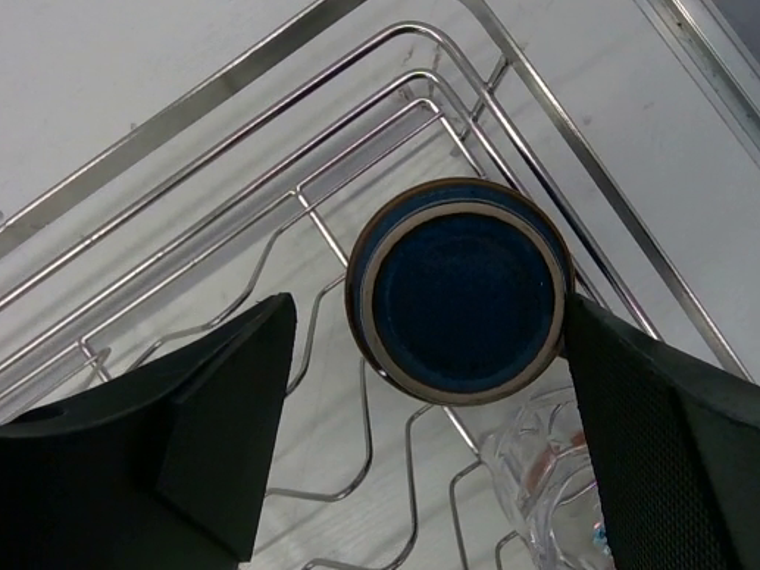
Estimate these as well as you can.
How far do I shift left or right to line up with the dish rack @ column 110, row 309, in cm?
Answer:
left 14.2
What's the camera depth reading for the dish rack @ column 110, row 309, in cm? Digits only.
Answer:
25.8
